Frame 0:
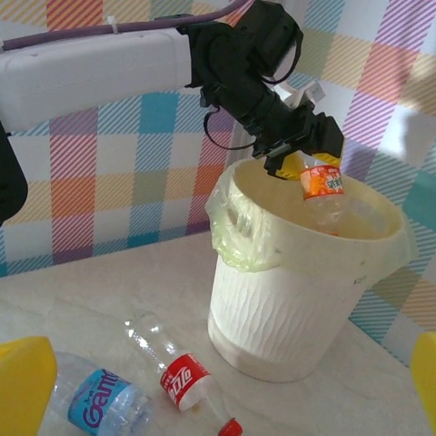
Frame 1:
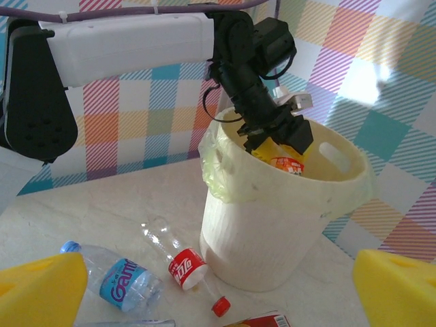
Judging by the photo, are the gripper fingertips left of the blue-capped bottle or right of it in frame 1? right
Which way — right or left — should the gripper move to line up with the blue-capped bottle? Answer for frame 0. left
